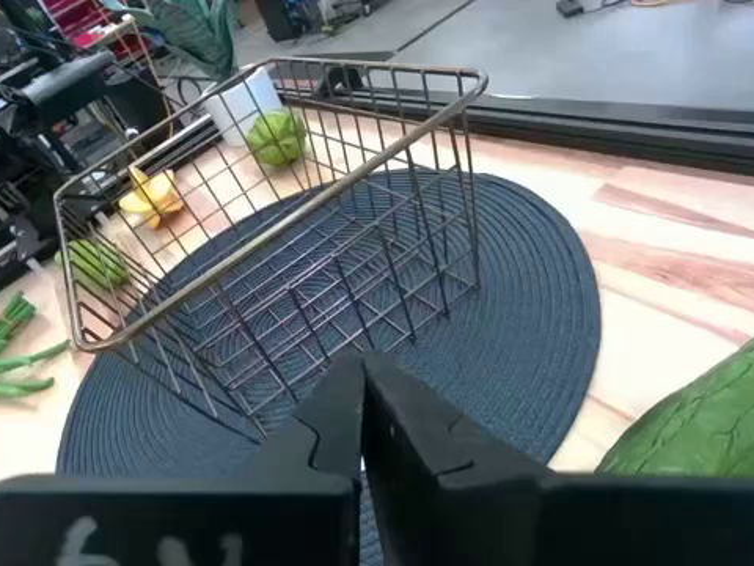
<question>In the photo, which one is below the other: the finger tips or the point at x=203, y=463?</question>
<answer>the point at x=203, y=463</answer>
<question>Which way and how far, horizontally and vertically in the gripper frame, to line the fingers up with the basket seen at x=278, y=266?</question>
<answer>3.8 centimeters left, 7.6 centimeters down</answer>
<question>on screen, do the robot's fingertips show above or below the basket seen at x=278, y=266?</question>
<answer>below</answer>
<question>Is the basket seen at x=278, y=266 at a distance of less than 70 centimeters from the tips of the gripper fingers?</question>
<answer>yes</answer>
